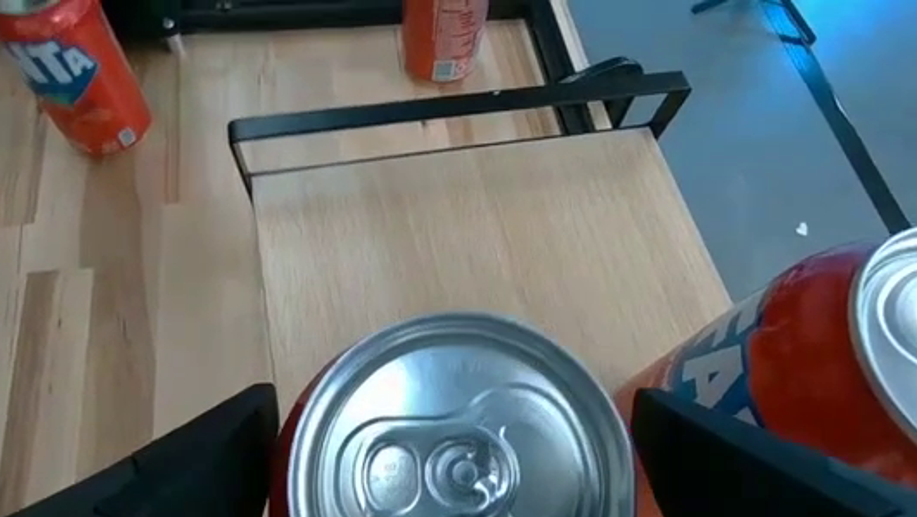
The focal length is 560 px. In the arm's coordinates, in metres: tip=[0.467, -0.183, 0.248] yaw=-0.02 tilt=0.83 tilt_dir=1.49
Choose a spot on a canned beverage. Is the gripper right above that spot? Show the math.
Canned beverage: pixel (455, 478)
Spot straight below the gripper: (469, 406)
Offset right in the picture: about -0.006 m
Offset up in the picture: about -0.017 m
Picture right, in the arm's axes = (cos(yaw), sin(yaw)) = (cos(-0.02), sin(-0.02)) = (1.000, -0.020)
Picture up, in the arm's axes = (-sin(yaw), cos(yaw)) = (0.020, 1.000)
Move = offset right * picture right + offset up * picture up = -0.006 * (1.000, -0.020) + (-0.017) * (0.020, 1.000) = (-0.006, -0.017) m
Goal = tip + move = (0.467, -0.183) + (-0.006, -0.017) = (0.461, -0.200) m
Length of the move = sqrt((-0.006)^2 + (-0.017)^2) = 0.018 m
Lined up (within 0.02 m)? 0.018 < 0.02, so yes
